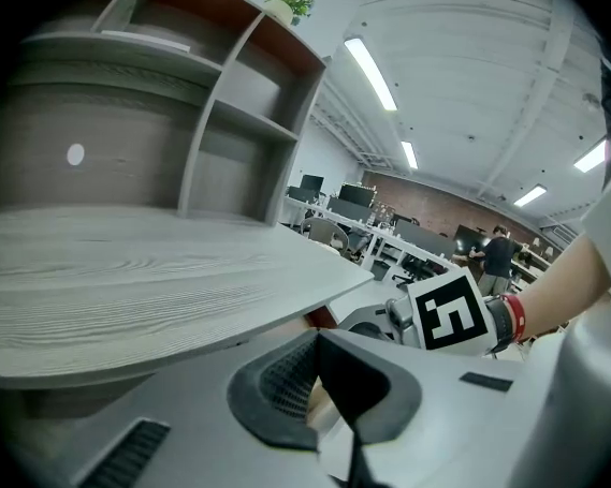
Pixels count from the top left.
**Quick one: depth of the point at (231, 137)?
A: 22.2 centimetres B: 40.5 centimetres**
B: 40.5 centimetres

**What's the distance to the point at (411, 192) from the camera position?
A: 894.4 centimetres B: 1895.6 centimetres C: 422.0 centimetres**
C: 422.0 centimetres

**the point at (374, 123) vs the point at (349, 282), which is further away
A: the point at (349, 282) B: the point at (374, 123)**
B: the point at (374, 123)

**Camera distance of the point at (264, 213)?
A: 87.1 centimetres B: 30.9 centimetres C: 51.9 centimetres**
C: 51.9 centimetres

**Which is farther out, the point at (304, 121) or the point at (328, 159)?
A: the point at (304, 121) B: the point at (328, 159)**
B: the point at (328, 159)

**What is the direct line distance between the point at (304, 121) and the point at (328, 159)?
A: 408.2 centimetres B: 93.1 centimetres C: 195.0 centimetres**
A: 408.2 centimetres

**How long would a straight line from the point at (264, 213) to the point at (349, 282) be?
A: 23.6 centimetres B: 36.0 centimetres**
B: 36.0 centimetres

